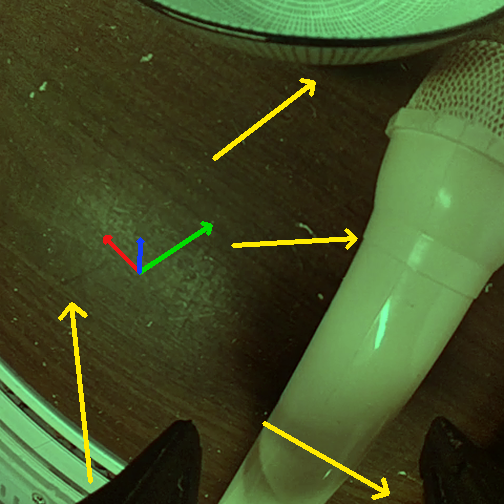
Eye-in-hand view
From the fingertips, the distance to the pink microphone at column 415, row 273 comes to 56 millimeters.
